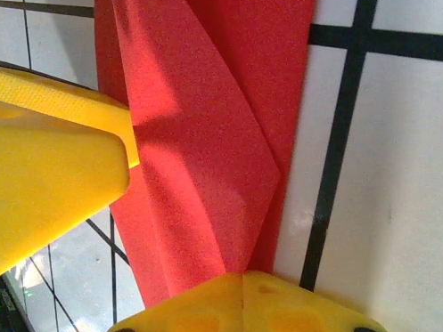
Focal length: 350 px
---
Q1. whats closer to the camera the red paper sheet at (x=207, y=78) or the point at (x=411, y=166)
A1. Going with the point at (x=411, y=166).

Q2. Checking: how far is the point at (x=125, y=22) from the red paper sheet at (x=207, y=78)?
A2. It comes to 40 millimetres.

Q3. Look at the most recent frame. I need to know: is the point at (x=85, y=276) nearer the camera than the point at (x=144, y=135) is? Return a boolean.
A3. False

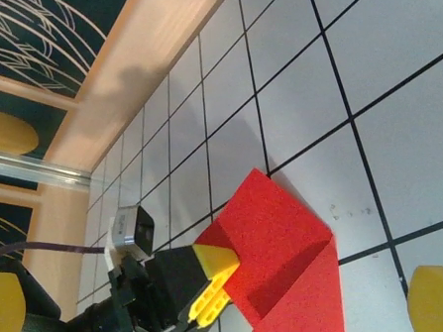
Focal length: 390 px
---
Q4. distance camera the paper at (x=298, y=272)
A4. Roughly 304 millimetres.

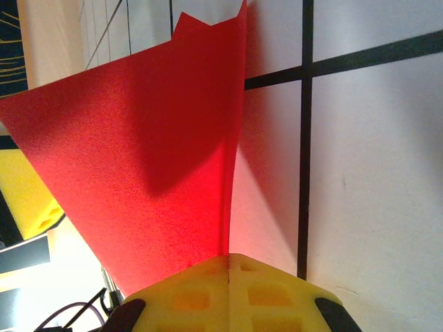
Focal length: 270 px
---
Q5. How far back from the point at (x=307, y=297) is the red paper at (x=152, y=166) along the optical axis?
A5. Depth difference is 48 millimetres.

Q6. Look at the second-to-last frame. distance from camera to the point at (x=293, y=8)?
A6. Its depth is about 403 millimetres.

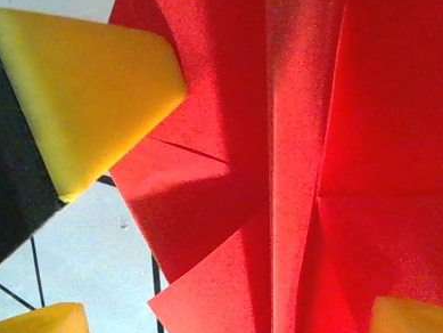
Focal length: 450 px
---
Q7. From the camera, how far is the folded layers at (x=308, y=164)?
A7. 109 millimetres or so.

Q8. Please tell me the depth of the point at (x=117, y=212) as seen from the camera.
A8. I'd say 188 millimetres.

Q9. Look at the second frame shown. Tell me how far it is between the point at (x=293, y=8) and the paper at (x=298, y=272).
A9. I'd say 264 millimetres.

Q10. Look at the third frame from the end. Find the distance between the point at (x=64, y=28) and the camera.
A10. 604 millimetres.

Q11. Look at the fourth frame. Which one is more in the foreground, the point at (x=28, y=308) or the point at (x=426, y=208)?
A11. The point at (x=426, y=208) is closest.

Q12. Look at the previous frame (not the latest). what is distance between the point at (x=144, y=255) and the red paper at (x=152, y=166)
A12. My estimate is 42 millimetres.

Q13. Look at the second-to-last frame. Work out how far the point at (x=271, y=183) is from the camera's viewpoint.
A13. 96 millimetres, roughly.

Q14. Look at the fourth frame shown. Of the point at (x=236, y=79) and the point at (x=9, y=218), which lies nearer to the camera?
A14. That would be the point at (x=9, y=218).

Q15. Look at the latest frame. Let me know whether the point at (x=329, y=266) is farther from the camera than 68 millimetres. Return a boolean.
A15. True

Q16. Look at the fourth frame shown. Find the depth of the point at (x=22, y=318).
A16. Somewhere near 83 millimetres.

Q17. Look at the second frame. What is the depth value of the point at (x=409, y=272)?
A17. Roughly 243 millimetres from the viewpoint.

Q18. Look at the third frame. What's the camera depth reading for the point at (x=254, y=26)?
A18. Somewhere near 94 millimetres.

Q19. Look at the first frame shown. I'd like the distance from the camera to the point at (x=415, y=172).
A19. Close to 60 millimetres.

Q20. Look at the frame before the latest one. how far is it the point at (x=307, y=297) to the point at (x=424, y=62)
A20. It comes to 55 millimetres.

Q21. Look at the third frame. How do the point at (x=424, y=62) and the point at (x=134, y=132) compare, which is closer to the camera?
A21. I'd say the point at (x=424, y=62).

